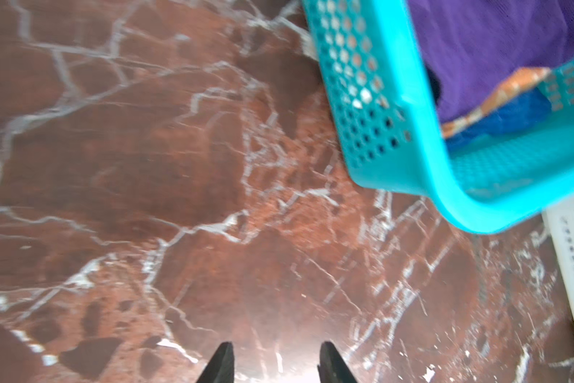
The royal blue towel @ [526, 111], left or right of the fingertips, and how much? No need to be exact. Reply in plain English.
Relative to the jaws, the side-to-side position of the royal blue towel @ [526, 111] is 28 centimeters right.
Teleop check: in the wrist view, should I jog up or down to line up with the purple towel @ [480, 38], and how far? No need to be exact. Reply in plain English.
Aligning the fingers with the purple towel @ [480, 38], as seen in the wrist camera, takes a vertical move of 12 centimeters up.
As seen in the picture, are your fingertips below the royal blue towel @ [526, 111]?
Yes.
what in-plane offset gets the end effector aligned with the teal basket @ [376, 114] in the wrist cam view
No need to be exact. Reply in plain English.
Relative to where the gripper currently aims, the teal basket @ [376, 114] lies 6 centimeters right and 7 centimeters up.
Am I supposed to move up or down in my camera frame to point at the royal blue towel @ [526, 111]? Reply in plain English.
Aiming the end effector at the royal blue towel @ [526, 111] requires, in the camera image, a move up.
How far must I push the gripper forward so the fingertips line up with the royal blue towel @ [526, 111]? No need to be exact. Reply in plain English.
The forward distance from the fingertips along the gripper's axis to the royal blue towel @ [526, 111] is 23 centimeters.
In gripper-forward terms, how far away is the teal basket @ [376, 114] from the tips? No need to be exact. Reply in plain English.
The forward offset of the teal basket @ [376, 114] from the gripper's fingertips along the approach axis is 9 centimeters.
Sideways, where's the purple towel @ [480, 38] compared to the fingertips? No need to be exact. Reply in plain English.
The lateral move that lines the hand up with the purple towel @ [480, 38] is 17 centimeters right.
